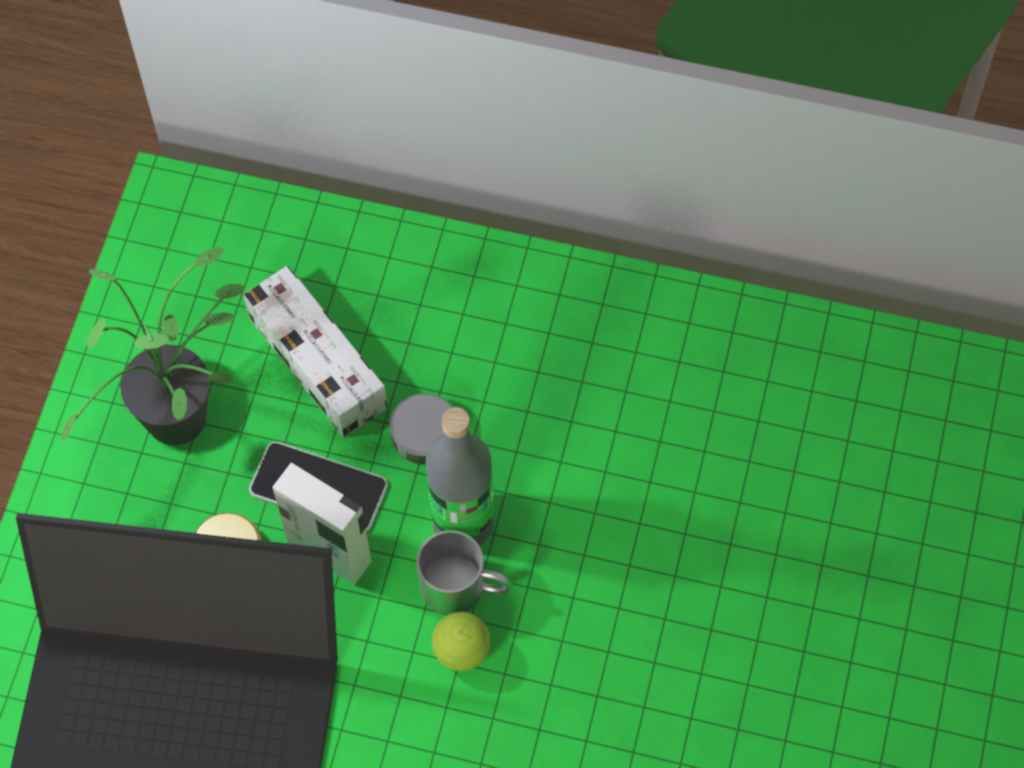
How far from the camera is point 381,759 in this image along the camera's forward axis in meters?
2.73

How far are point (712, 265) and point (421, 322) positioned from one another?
0.42 meters

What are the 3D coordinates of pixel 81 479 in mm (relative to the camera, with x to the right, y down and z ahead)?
(-533, 118, 2891)

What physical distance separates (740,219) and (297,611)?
786mm

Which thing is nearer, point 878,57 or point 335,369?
point 335,369

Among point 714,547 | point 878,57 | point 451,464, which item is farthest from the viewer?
point 878,57

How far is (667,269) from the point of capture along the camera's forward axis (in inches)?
118.44

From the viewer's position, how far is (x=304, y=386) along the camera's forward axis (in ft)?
9.62

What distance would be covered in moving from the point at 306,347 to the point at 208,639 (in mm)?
385

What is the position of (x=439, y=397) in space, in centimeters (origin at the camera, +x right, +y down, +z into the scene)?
(-9.0, 1.7, 289.7)

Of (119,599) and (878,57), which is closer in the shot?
(119,599)

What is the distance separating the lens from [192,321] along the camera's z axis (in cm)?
298.3

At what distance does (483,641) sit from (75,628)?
0.49 metres

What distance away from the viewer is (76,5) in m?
4.21

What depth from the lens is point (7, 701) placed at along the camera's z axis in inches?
109.03

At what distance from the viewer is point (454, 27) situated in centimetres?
277.8

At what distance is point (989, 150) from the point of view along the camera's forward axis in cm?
272.6
